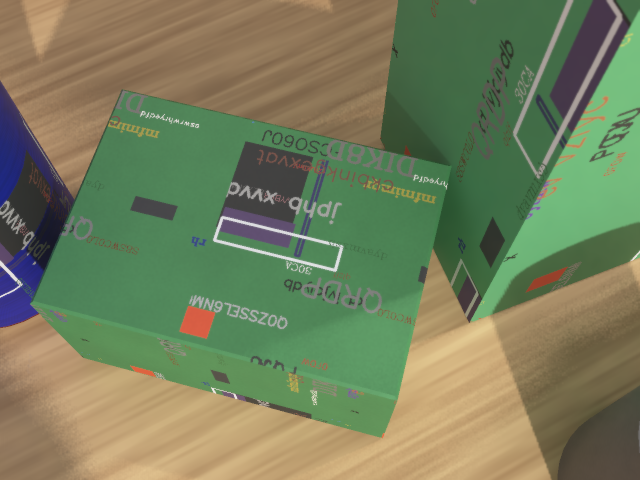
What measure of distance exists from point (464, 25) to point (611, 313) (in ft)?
0.380

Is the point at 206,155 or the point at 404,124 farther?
the point at 404,124

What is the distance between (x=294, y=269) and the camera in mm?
201

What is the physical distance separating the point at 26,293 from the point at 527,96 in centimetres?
14.8

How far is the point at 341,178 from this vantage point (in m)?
0.211

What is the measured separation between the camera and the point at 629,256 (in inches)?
9.79

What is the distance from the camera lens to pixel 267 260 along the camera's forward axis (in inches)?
7.95

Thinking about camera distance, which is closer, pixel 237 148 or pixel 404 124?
pixel 237 148

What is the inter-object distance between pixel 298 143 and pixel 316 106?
6.7 centimetres

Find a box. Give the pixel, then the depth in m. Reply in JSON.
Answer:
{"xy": [247, 260], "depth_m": 0.202}

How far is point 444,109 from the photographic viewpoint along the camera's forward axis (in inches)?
8.03

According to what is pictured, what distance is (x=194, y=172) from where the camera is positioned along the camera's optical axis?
212 mm

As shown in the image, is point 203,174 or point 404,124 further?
point 404,124

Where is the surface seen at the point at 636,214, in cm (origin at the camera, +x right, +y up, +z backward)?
(8.0, 0.6, -21.0)

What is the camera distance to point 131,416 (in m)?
0.237

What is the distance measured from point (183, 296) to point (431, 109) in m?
0.079

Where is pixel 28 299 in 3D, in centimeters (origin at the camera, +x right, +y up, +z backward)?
(-8.3, -1.7, -23.4)

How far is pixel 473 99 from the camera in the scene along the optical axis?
0.604 ft
